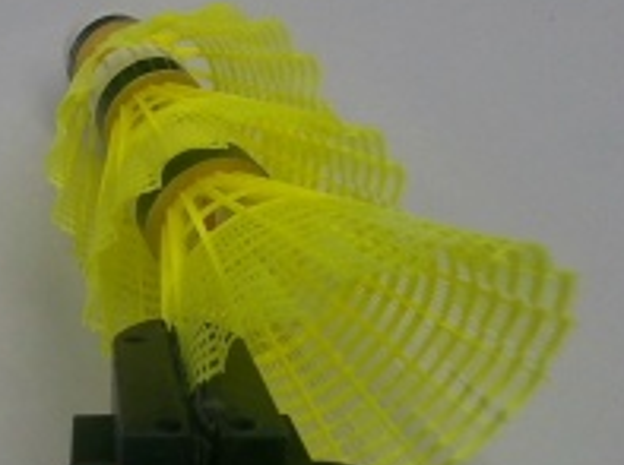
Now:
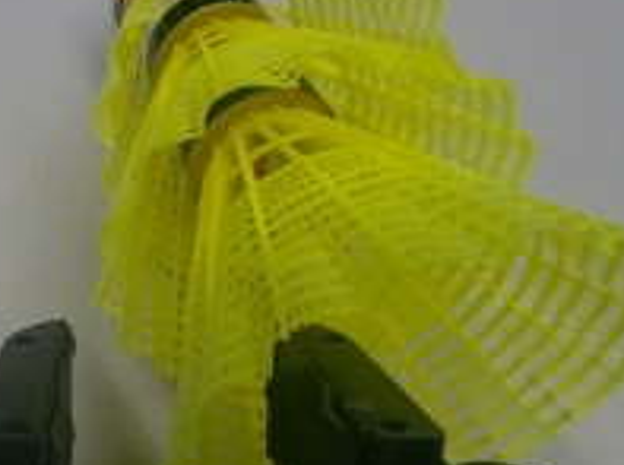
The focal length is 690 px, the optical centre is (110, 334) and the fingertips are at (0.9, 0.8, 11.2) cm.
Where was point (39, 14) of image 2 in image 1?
[2, 67]
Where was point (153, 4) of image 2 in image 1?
[99, 71]
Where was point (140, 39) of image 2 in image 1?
[89, 98]
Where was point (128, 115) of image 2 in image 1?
[77, 161]
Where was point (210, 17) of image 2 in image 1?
[147, 83]
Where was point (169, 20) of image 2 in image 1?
[114, 86]
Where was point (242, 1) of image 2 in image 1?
[171, 69]
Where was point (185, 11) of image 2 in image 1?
[126, 78]
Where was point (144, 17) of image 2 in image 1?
[92, 83]
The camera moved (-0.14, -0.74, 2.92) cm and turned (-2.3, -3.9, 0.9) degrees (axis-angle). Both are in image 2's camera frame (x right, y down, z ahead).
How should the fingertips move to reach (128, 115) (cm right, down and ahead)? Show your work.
Match in image 1: (77, 161)
Lens distortion: small, but the shift is too small to rely on once the turn is undone
Depth ≈ 11.0 cm
Right of the camera = (x - centre x) * depth / focal length = (128 - 110) * 11.0 / 690 = 0.3 cm
Down from the camera = (y - centre y) * depth / focal length = (115 - 334) * 11.0 / 690 = -3.5 cm
Offset = (right, down, depth) - fingertips = (0.3, -3.5, 11.0) - (0.9, 0.8, 11.2) = (-0.6, -4.3, -0.2) cm
Would closing now pinch that exact spot? no
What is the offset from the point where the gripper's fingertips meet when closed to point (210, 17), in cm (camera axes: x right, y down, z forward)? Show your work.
Match in image 1: (147, 83)
Lens distortion: small
Corrected for the turn = (147, 83) rotated by (2.3, 3.9, -0.9) degrees = (191, 49)
Parallax in y = 49 - 17 = 32 px
Pixels from centre = 49 - 334 = -285 px
Depth = (focal length * move down - pixels from centre * move ahead) / parallax = (690 * (-0.74) - (-285) * 2.92) / 32 = (-510.6 - (-832.2)) / 32 = 321.6 / 32 = 10.1 cm
Right of the camera = (x - centre x) * depth / focal length = (210 - 110) * 10.1 / 690 = 1.5 cm
Down from the camera = (y - centre y) * depth / focal length = (17 - 334) * 10.1 / 690 = -4.6 cm
Offset = (right, down, depth) - fingertips = (1.5, -4.6, 10.1) - (0.9, 0.8, 11.2) = (0.6, -5.4, -1.1) cm
Would closing now pinch that exact spot? no
